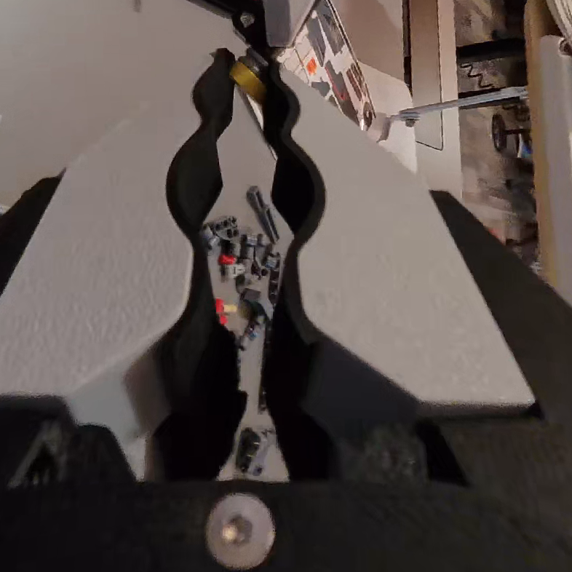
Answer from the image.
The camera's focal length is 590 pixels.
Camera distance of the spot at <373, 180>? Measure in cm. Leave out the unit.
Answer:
9.5
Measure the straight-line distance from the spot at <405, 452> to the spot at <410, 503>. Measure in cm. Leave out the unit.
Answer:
0.7
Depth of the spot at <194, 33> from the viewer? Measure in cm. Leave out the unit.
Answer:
34.1
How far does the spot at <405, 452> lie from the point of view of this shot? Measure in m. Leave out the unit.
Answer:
0.066
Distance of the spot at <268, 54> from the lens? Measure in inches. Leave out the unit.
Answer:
5.1
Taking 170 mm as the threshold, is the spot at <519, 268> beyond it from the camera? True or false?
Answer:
false
